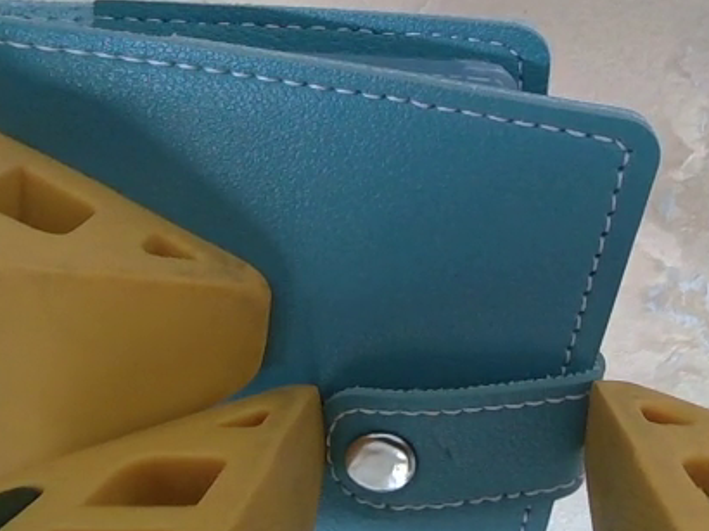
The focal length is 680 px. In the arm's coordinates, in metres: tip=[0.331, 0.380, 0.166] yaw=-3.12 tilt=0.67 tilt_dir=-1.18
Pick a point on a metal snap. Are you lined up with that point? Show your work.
Metal snap: pixel (372, 460)
Going straight down, the gripper lands at: (455, 414)
Gap right in the image ≈ -0.009 m
Gap up in the image ≈ -0.005 m
Image right, in the arm's axes = (cos(yaw), sin(yaw)) = (cos(-3.12), sin(-3.12)) = (-1.000, -0.022)
Image up, in the arm's axes = (-sin(yaw), cos(yaw)) = (0.022, -1.000)
Move = gap right × image right + gap up × image up = -0.009 × (-1.000, -0.022) + (-0.005) × (0.022, -1.000) = (0.009, 0.005) m
Goal = tip + move = (0.331, 0.380) + (0.009, 0.005) = (0.340, 0.385) m
Distance to move = √(0.009² + 0.005²) = 0.010 m
Lined up (within 0.02 m)? 0.010 < 0.02, so yes
